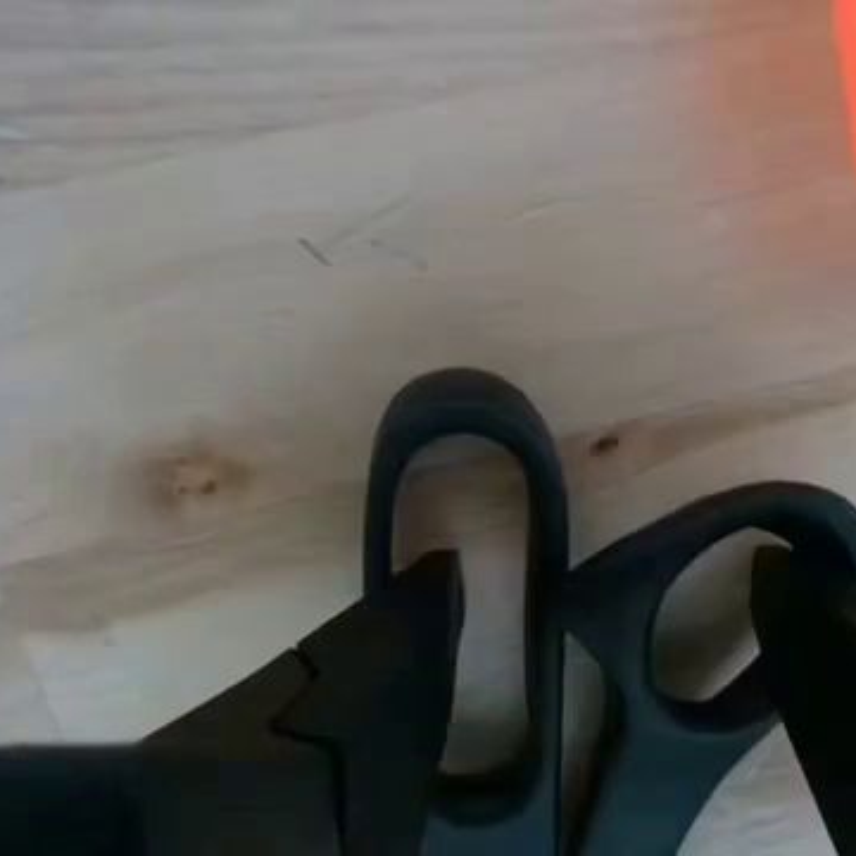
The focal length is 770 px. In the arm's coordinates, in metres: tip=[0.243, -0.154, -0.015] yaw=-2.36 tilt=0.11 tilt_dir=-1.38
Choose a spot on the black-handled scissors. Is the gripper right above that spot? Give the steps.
Black-handled scissors: pixel (548, 595)
Where the gripper would land: (600, 570)
Offset right in the image ≈ -0.008 m
Offset up in the image ≈ -0.002 m
Image right, in the arm's axes = (cos(yaw), sin(yaw)) = (cos(-2.36), sin(-2.36)) = (-0.710, -0.704)
Image up, in the arm's axes = (-sin(yaw), cos(yaw)) = (0.704, -0.710)
Move = offset right × image right + offset up × image up = -0.008 × (-0.710, -0.704) + (-0.002) × (0.704, -0.710) = (0.004, 0.007) m
New position = tip + move = (0.243, -0.154) + (0.004, 0.007) = (0.247, -0.147) m
Length of the move = √(0.004² + 0.007²) = 0.008 m
Lined up (within 0.02 m)? 0.008 < 0.02, so yes
